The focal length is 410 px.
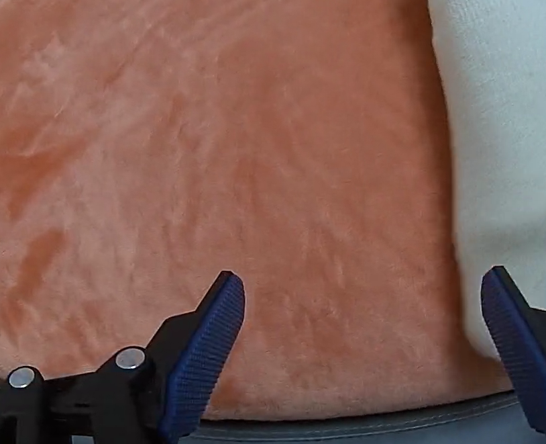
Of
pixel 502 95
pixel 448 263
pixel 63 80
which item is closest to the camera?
pixel 502 95

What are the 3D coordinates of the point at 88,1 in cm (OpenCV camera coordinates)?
(-17.8, -18.6, 30.9)

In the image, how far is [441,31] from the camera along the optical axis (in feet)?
0.680

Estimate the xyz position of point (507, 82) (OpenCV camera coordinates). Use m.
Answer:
(0.118, -0.070, 0.176)

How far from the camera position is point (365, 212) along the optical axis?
8.87 inches

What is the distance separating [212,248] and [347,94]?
0.130 meters

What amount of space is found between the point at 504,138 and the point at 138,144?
0.695 ft

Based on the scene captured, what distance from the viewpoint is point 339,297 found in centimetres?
21.0

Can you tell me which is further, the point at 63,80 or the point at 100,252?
the point at 63,80

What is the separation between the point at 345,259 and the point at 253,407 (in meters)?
0.092

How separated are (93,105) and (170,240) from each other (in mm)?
118

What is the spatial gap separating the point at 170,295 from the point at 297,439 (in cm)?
9.8

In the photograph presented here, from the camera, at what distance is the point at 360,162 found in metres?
0.237

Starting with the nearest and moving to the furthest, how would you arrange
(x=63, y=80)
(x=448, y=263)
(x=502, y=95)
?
(x=502, y=95) < (x=448, y=263) < (x=63, y=80)

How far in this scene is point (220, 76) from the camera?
0.266 metres

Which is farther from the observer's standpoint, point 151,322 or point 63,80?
point 63,80

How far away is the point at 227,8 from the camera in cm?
29.3

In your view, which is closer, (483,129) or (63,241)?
(483,129)

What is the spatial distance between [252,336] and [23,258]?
15.1 cm

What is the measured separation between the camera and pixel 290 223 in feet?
0.740

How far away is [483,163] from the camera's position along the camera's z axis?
0.607 feet

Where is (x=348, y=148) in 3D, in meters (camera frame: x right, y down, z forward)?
(0.045, -0.044, 0.241)

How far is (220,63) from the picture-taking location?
271 millimetres
